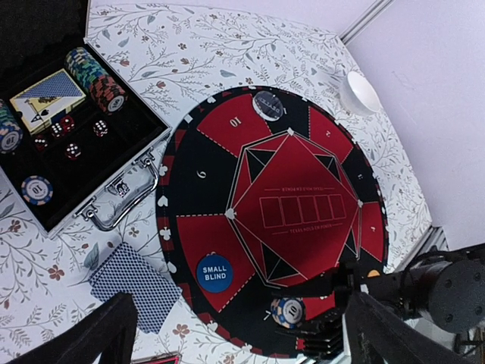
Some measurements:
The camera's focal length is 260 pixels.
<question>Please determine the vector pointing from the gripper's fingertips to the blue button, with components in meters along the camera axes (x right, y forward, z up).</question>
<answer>-0.033, 0.218, -0.062</answer>
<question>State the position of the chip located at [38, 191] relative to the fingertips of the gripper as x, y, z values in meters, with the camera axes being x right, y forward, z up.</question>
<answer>-0.229, 0.137, 0.038</answer>
